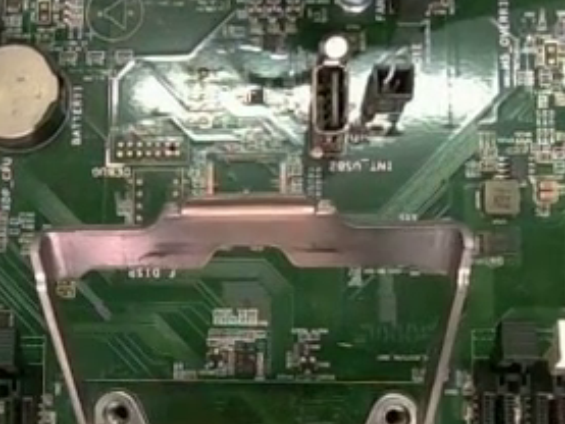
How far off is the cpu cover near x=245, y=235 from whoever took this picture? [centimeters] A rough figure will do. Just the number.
16
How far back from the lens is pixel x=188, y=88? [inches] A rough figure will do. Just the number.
7
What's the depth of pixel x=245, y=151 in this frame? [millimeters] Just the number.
170
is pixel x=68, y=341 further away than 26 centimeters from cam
No.
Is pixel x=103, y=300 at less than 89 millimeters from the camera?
No.
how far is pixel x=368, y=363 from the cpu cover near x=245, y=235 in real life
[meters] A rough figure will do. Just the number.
0.04
